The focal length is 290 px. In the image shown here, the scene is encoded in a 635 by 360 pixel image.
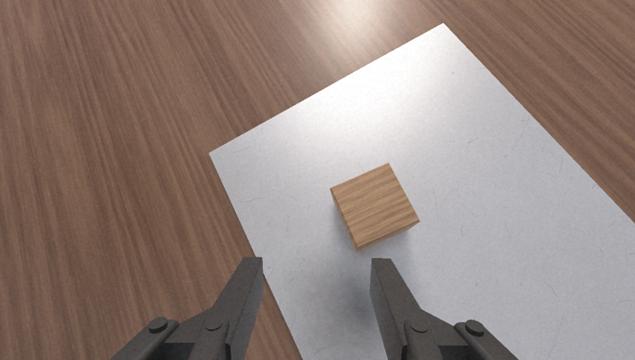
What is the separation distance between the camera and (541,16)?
0.740ft

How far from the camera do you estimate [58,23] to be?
29.1 centimetres

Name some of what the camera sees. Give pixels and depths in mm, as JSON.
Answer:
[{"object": "cube", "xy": [374, 207], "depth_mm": 158}]

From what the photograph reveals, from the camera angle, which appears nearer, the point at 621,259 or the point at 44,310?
the point at 621,259

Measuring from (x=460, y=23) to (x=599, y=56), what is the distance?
3.95 inches

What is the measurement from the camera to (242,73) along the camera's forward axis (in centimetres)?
24.5

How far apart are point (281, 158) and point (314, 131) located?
3.2cm

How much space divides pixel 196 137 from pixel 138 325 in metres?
0.140

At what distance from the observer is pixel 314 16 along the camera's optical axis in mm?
253

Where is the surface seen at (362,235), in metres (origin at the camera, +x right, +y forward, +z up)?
(0.024, 0.154, -0.030)

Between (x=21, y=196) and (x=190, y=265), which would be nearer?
(x=190, y=265)

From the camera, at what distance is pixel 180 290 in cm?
19.7

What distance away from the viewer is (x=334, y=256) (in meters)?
0.189

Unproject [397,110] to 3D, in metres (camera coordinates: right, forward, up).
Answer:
(0.060, 0.214, 0.052)

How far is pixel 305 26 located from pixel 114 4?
0.662 ft

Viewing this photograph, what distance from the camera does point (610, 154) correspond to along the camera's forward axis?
0.620 feet

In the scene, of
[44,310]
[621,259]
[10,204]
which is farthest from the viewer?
[10,204]

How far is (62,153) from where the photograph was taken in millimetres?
243
